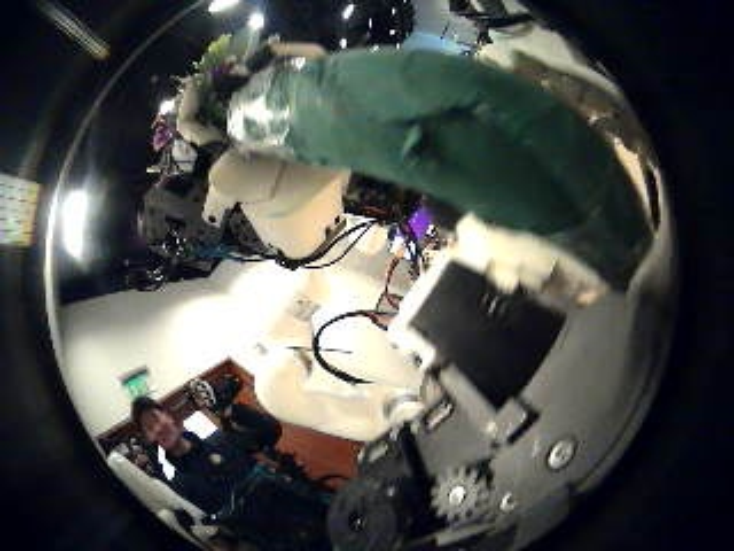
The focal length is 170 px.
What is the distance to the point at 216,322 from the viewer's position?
163.8 centimetres

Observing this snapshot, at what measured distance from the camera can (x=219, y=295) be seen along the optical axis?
6.325ft

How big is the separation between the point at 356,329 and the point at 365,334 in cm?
13.8

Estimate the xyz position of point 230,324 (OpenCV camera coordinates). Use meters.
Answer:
(-1.547, 0.629, 1.687)

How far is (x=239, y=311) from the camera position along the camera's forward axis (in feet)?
6.077

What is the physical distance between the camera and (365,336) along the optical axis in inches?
88.04

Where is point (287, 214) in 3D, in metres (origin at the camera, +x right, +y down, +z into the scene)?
(-0.043, -0.033, 0.093)

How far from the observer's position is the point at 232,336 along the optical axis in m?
1.595

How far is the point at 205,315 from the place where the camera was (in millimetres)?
1639

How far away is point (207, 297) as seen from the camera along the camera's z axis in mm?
1846

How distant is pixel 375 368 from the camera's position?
6.429ft

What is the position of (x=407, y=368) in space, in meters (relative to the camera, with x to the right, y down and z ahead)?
(0.575, 1.237, 2.004)

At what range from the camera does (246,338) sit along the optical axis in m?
1.631
